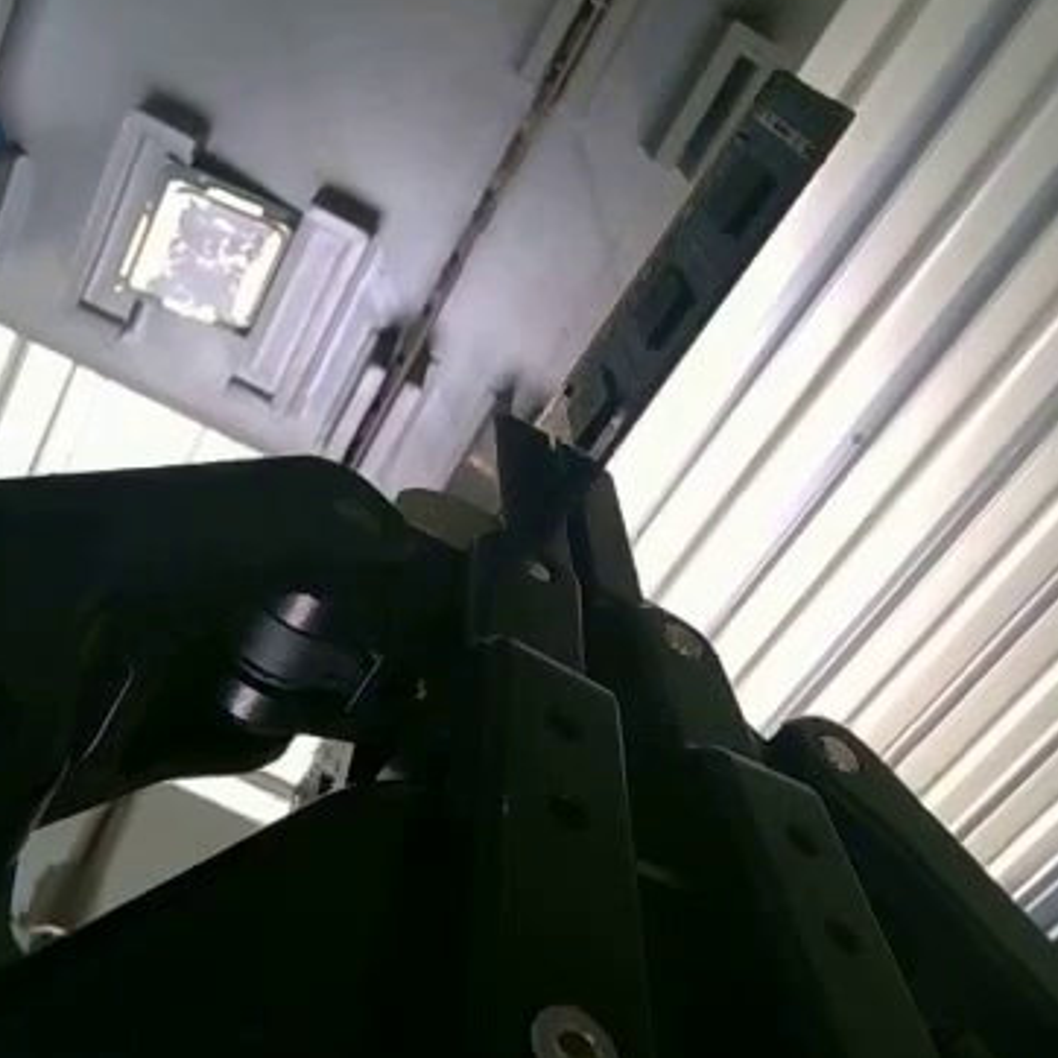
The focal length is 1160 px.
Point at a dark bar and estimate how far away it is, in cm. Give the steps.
Pixel: (717, 261)
Edge pixels: (567, 439), (815, 92)
Size in the image = √((815 − 567)² + (439 − 92)²) = 427 px
Real size ≈ 5.3 cm
Distance from the camera = focal length × real size / size in the image = 1160 × 5.3 / 427 = 14.4 cm
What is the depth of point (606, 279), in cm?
29.7
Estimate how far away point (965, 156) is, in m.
0.29
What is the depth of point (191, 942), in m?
0.07
